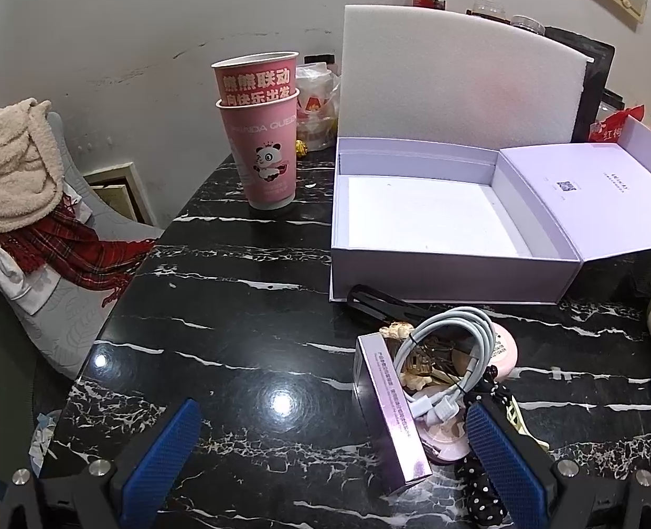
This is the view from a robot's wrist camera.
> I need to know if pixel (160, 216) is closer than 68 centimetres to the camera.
No
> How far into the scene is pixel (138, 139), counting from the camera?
I'd say 72.9 centimetres.
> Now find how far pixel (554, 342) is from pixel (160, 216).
That's roughly 101.3 centimetres.
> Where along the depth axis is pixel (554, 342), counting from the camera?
I'd estimate 22.3 centimetres.
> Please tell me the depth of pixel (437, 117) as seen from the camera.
The depth is 39.0 centimetres.
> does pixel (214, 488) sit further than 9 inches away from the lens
No
